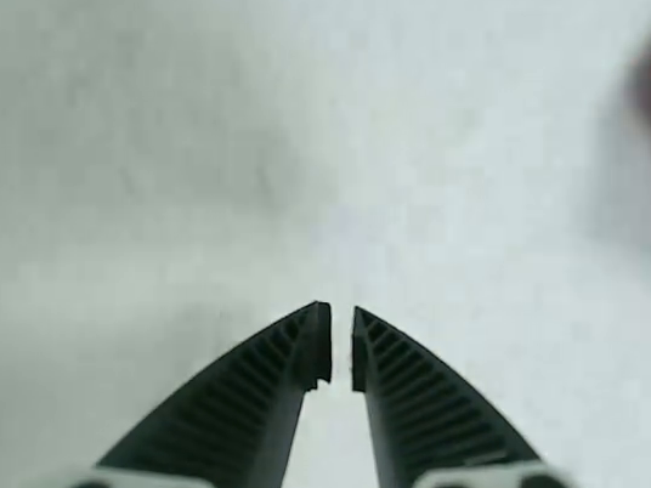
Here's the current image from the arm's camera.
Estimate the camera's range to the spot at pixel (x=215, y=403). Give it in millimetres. 96mm
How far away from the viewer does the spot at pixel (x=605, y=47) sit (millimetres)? 166mm
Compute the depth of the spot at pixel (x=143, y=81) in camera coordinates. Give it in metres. 0.162m
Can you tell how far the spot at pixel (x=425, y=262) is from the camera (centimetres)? 16.8cm
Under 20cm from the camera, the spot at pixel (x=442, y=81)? Yes
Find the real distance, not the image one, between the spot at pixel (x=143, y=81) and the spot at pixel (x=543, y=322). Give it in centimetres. 14.1cm
